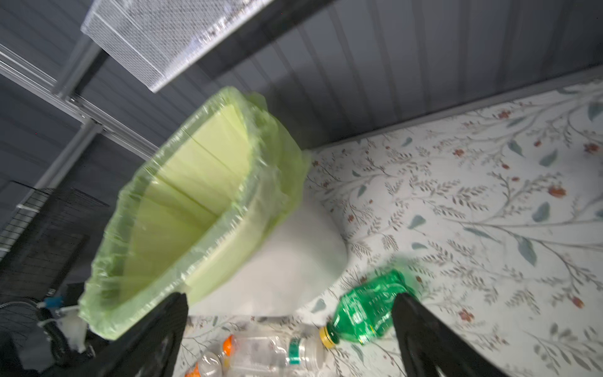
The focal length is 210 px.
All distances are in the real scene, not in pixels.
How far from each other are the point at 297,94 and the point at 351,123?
153 millimetres

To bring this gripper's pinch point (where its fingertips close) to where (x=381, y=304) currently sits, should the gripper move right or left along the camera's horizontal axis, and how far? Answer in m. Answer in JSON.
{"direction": "right", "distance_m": 0.132}

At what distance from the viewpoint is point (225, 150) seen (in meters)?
0.378

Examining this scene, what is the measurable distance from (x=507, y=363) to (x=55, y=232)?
824 millimetres

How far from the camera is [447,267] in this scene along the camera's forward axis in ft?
1.033

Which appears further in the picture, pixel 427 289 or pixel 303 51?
pixel 303 51

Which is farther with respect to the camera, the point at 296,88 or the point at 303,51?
the point at 296,88

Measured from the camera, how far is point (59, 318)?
12.07 inches

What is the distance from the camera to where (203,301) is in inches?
8.77

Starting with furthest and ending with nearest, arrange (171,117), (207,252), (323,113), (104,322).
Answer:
1. (171,117)
2. (323,113)
3. (104,322)
4. (207,252)

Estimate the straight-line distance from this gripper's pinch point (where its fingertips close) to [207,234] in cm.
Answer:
9.9

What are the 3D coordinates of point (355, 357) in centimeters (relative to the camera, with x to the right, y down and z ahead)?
(10.0, 25.1, 32.6)

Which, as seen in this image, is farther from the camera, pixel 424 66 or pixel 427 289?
pixel 424 66

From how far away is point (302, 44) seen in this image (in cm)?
38.8

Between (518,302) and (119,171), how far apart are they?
951 millimetres

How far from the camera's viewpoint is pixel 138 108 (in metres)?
0.604

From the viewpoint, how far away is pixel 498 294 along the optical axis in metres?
0.274

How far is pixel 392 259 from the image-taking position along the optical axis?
361 mm

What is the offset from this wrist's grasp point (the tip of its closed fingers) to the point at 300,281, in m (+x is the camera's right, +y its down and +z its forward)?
(0.015, 0.081, 0.209)

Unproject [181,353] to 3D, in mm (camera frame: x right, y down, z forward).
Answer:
(-268, 389, 517)

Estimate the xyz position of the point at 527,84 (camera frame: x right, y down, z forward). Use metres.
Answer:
(0.433, -0.169, 0.384)

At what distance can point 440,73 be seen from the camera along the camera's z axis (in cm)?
39.2

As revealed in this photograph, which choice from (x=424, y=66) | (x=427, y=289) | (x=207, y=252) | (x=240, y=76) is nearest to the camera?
(x=207, y=252)

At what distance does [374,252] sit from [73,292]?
0.488 metres

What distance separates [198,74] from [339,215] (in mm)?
432

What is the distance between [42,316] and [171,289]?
30.7cm

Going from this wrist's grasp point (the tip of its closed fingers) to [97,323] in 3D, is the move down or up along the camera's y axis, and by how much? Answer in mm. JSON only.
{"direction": "down", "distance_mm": 68}
